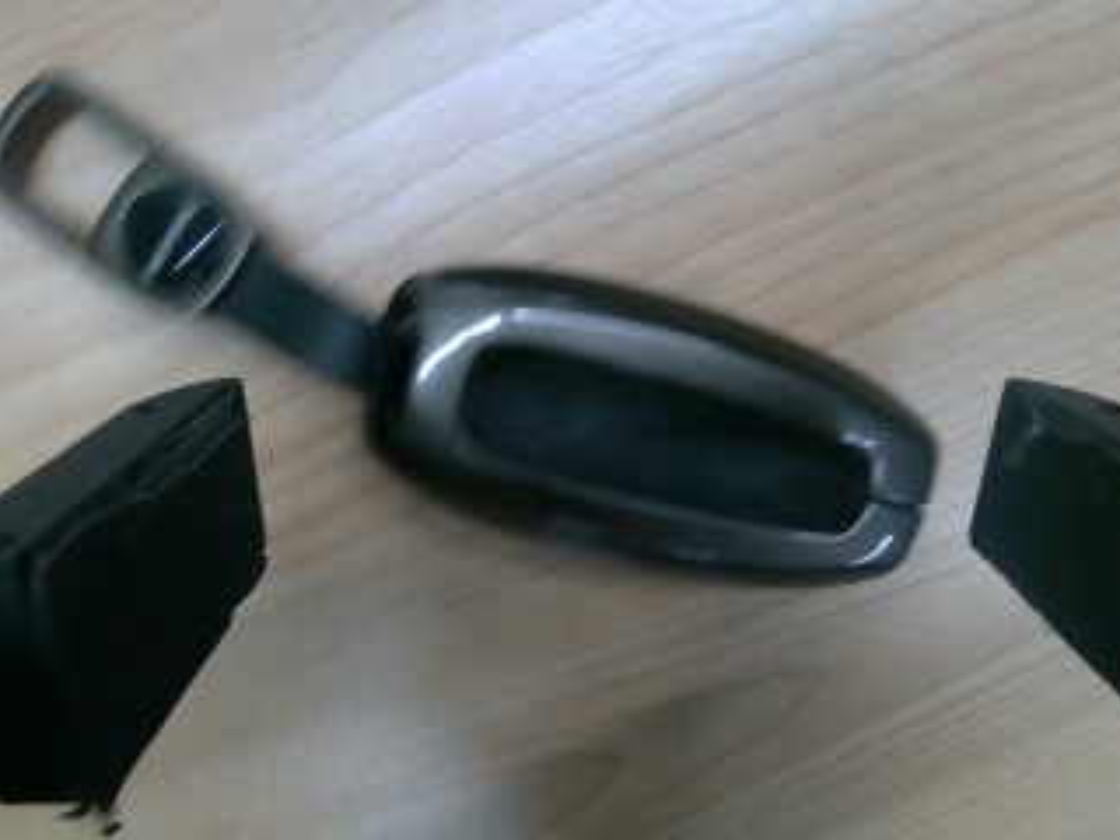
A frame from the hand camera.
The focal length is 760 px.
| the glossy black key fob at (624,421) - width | 0.038 meters |
